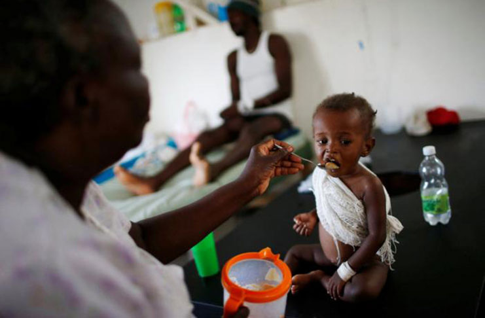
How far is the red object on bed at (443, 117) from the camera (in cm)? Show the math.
Edge pixels: (427, 118), (459, 114)
Actual size ~ 18.4 cm
Size in the image = sqrt((459 - 427)**2 + (118 - 114)**2) = 32 px
Focal length ~ 360 px
Depth = focal length * actual size / size in the image = 360 * 18.4 / 32 = 207.0 cm
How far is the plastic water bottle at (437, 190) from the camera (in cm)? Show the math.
Edge pixels: (428, 145), (438, 224)
Actual size ~ 23.9 cm
Size in the image = sqrt((438 - 428)**2 + (224 - 145)**2) = 80 px
Depth = focal length * actual size / size in the image = 360 * 23.9 / 80 = 107.5 cm
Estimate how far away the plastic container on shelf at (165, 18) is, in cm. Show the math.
Edge pixels: (162, 1), (165, 36)
Actual size ~ 31.2 cm
Size in the image = sqrt((165 - 162)**2 + (36 - 1)**2) = 35 px
Depth = focal length * actual size / size in the image = 360 * 31.2 / 35 = 320.9 cm
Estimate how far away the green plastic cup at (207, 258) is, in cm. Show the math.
Edge pixels: (206, 236), (212, 276)
Actual size ~ 12.5 cm
Size in the image = sqrt((212 - 206)**2 + (276 - 236)**2) = 40 px
Depth = focal length * actual size / size in the image = 360 * 12.5 / 40 = 112.5 cm
